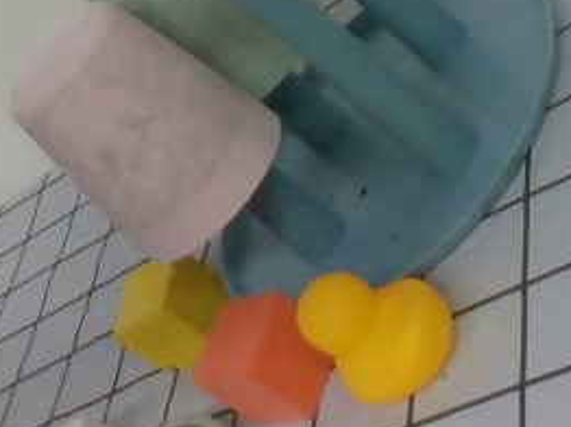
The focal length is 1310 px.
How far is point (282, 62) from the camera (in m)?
0.45
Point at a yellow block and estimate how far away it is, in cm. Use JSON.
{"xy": [171, 301], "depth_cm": 45.6}
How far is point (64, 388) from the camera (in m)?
0.55
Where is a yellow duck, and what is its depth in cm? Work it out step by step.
Position in the image: (389, 338)
Edges: (305, 333), (452, 346)
Apparent span = √((452 - 305)² + (346 - 333)²) = 148 px
Real span ≈ 4.3 cm
Distance from the camera = focal length × real span / apparent span = 1310 × 4.3 / 148 = 38.1 cm
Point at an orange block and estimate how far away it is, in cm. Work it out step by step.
Position in the image: (262, 371)
Edges: (246, 416), (291, 299)
Apparent span = √((291 - 246)² + (416 - 299)²) = 125 px
Real span ≈ 4.1 cm
Distance from the camera = focal length × real span / apparent span = 1310 × 4.1 / 125 = 43.0 cm
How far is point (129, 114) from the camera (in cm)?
39.9
